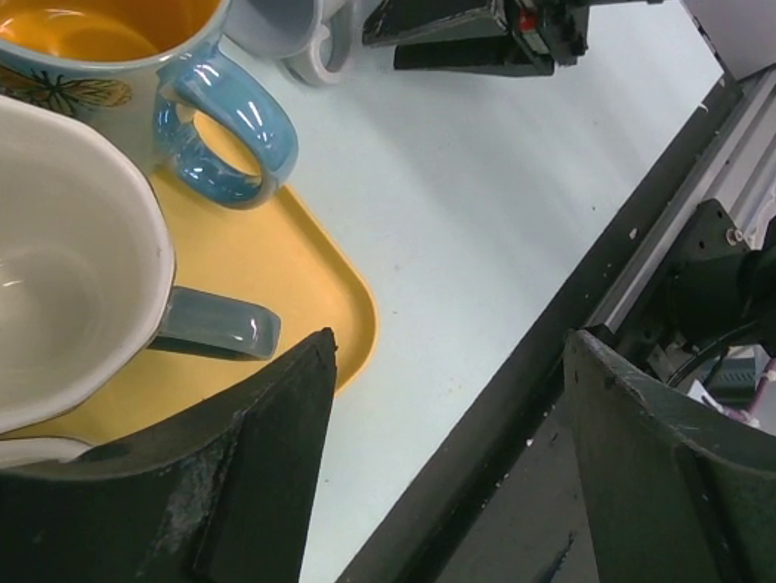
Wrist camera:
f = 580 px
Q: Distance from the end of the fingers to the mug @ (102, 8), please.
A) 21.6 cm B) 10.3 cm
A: A)
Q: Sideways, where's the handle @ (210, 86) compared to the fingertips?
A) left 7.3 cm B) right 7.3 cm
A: A)
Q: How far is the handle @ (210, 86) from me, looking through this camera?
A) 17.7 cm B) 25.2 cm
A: A)
